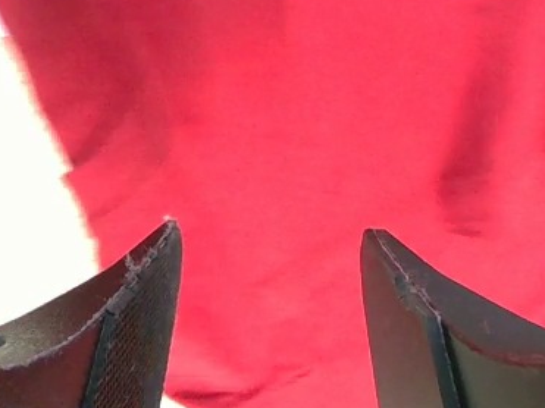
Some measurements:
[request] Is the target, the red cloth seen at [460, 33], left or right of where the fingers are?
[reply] right
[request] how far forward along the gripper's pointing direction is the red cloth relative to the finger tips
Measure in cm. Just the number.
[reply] 9.4
